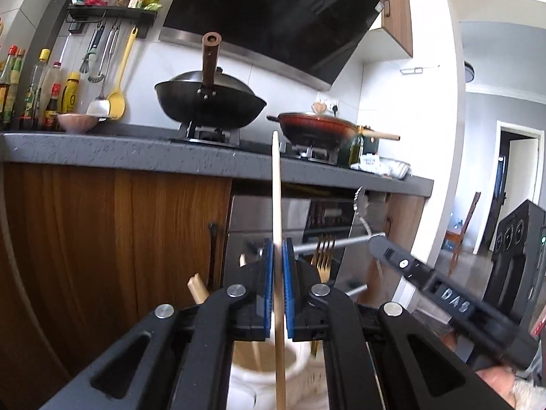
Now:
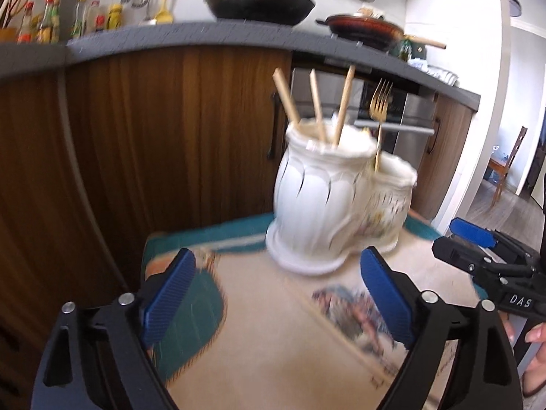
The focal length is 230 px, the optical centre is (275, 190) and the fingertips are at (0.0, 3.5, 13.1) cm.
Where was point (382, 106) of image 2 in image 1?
[323, 263]
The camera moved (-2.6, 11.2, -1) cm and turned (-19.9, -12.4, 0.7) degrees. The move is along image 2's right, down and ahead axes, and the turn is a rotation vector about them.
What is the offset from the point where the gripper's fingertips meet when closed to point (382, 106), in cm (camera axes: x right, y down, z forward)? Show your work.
In image 1: (323, 263)
Lens distortion: too large to triangulate
Depth ≈ 28.5 cm
Right of the camera ≈ 15.2 cm
Down from the camera ≈ -11.8 cm
Offset = (right, down, depth) - fingertips = (15.2, -11.8, 28.5) - (0.0, 3.5, 13.1) = (15.2, -15.3, 15.4) cm
Between the fingers? no
